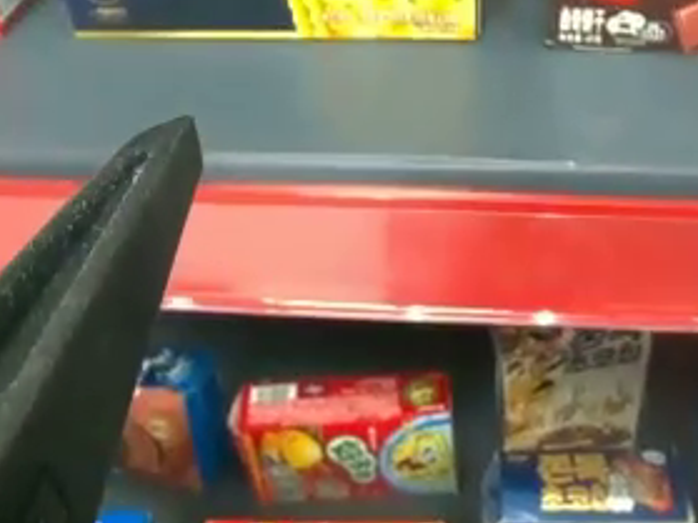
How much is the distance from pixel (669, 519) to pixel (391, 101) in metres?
0.296
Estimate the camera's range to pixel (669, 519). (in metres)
0.440
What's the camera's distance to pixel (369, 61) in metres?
0.309
